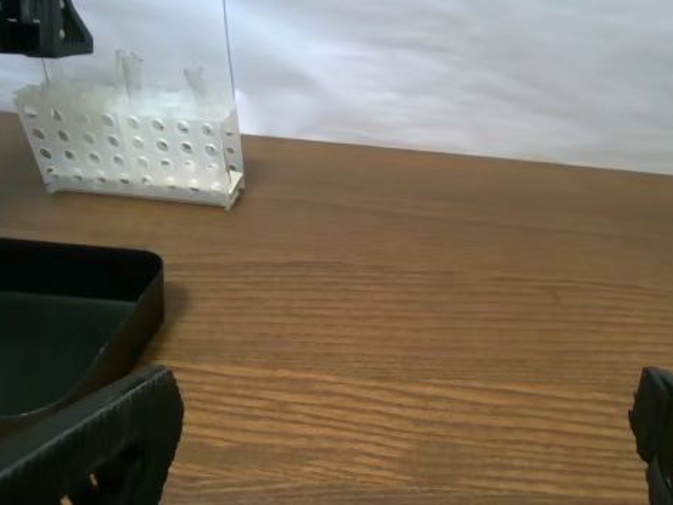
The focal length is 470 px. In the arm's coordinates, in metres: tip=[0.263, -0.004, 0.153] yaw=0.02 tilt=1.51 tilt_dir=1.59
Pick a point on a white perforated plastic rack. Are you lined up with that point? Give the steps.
White perforated plastic rack: pixel (131, 139)
Going straight down, the gripper lands: below the image
Gap right in the image ≈ -0.249 m
Gap up in the image ≈ 0.338 m
Image right, in the arm's axes = (cos(yaw), sin(yaw)) = (cos(0.02), sin(0.02)) = (1.000, 0.020)
Image up, in the arm's axes = (-sin(yaw), cos(yaw)) = (-0.020, 1.000)
Move = gap right × image right + gap up × image up = -0.249 × (1.000, 0.020) + 0.338 × (-0.020, 1.000) = (-0.256, 0.333) m
New position = tip + move = (0.263, -0.004) + (-0.256, 0.333) = (0.007, 0.329) m
Length of the move = √((-0.256)² + 0.333²) = 0.420 m
Lined up (within 0.02 m)? 0.420 ≥ 0.02, so no
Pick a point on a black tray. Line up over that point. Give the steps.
Black tray: pixel (55, 303)
Going straight down, the gripper lands: below the image
Gap right in the image ≈ -0.240 m
Gap up in the image ≈ 0.188 m
Image right, in the arm's axes = (cos(yaw), sin(yaw)) = (cos(0.02), sin(0.02)) = (1.000, 0.020)
Image up, in the arm's axes = (-sin(yaw), cos(yaw)) = (-0.020, 1.000)
Move = gap right × image right + gap up × image up = -0.240 × (1.000, 0.020) + 0.188 × (-0.020, 1.000) = (-0.244, 0.183) m
New position = tip + move = (0.263, -0.004) + (-0.244, 0.183) = (0.019, 0.179) m
Length of the move = √((-0.244)² + 0.183²) = 0.305 m
Lined up already (within 0.02 m)? 0.305 ≥ 0.02, so no
